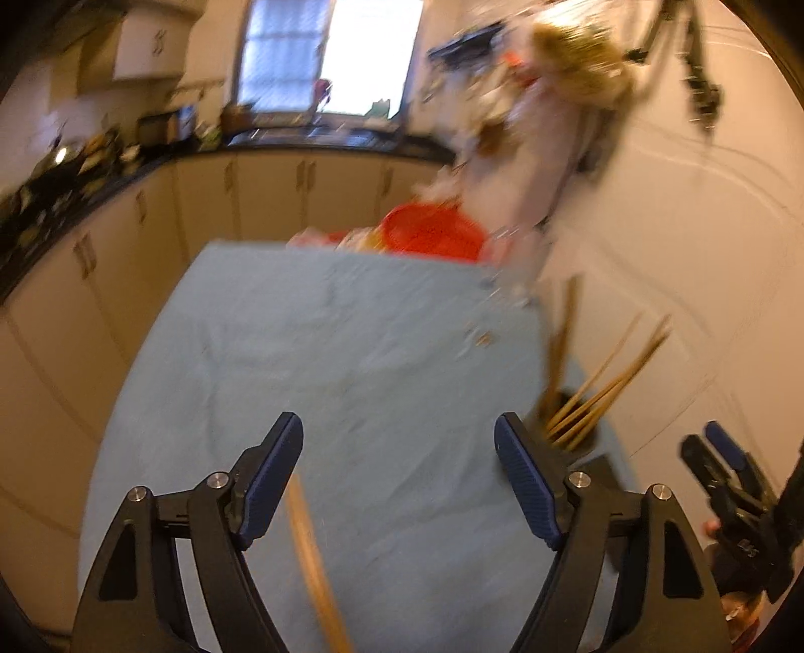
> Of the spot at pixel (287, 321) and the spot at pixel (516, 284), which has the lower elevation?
The one that's lower is the spot at pixel (287, 321).
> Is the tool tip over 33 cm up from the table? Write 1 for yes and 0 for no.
0
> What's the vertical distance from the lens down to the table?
The lens's height over the table is 30 cm.
